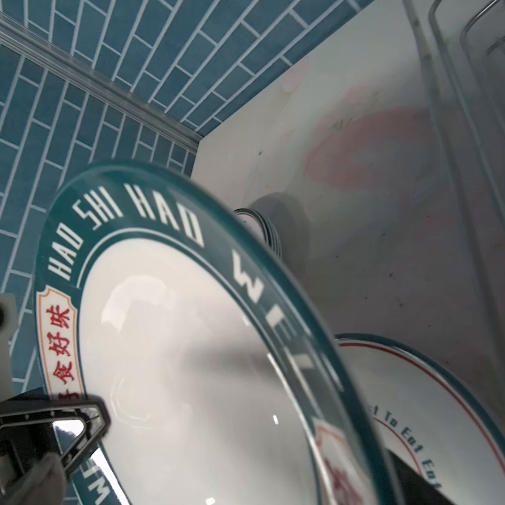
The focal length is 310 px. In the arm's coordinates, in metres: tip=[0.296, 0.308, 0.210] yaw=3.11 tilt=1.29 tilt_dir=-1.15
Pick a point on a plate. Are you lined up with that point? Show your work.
Plate: pixel (240, 457)
Going straight down, the gripper lands at: (481, 486)
Error right in the picture ~ -0.015 m
Error up in the picture ~ 0.006 m
Picture right, in the arm's axes = (cos(yaw), sin(yaw)) = (cos(3.11), sin(3.11)) = (-1.000, 0.032)
Picture up, in the arm's axes = (-sin(yaw), cos(yaw)) = (-0.032, -1.000)
Move = error right * picture right + error up * picture up = -0.015 * (-1.000, 0.032) + 0.006 * (-0.032, -1.000) = (0.015, -0.006) m
New position = tip + move = (0.296, 0.308) + (0.015, -0.006) = (0.311, 0.302) m
Length of the move = sqrt(0.015**2 + (-0.006)**2) = 0.016 m
Lined up (within 0.02 m)? 0.016 < 0.02, so yes
